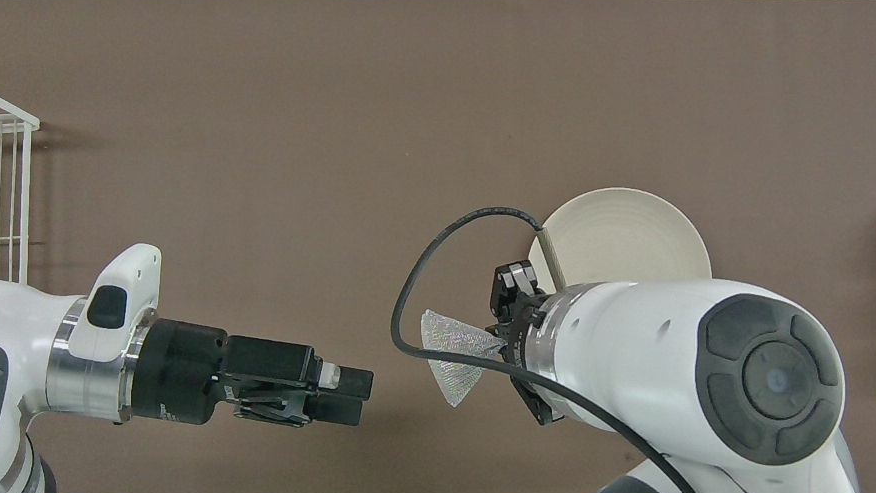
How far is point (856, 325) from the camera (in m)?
0.848
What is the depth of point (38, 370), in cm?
46.3
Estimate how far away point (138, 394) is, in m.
0.484
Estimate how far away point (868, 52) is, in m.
0.886
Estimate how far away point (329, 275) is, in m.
0.859
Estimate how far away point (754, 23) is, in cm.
89.2
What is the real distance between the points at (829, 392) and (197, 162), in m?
0.815
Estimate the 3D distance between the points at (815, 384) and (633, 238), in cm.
58.3
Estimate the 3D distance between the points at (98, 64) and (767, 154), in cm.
87.3
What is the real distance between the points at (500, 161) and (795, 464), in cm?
65.3
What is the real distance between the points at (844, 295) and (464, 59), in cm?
56.5
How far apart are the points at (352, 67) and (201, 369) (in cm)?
52.6
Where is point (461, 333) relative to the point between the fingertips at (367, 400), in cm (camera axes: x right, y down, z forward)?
7.4, -5.2, 2.0
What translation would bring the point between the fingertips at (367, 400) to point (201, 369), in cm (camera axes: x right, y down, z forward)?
-10.8, -3.2, -5.8
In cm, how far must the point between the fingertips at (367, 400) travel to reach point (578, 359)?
24.2
